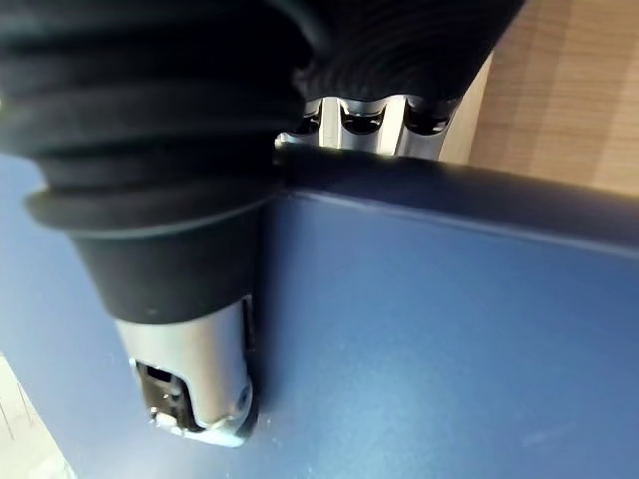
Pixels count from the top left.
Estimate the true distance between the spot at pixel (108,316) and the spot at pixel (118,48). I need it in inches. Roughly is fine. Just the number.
3

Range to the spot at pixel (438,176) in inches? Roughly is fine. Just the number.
3

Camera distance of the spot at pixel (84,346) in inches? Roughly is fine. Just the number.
5

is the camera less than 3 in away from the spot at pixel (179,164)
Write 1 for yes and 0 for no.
1

